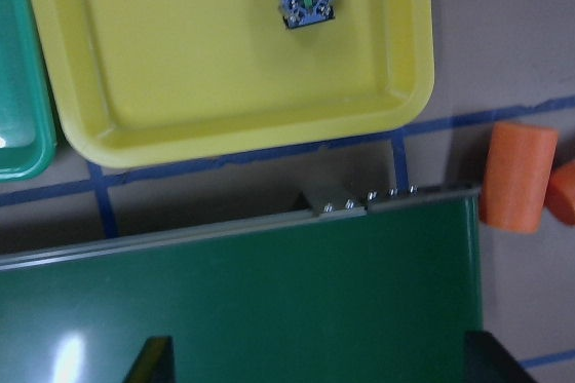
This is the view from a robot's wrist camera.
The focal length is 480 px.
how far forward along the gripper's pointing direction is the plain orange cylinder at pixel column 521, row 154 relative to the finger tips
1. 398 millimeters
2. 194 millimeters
2
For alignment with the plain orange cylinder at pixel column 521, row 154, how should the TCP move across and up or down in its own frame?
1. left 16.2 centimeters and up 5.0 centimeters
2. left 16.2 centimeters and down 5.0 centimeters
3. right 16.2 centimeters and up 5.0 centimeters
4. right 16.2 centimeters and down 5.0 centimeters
3
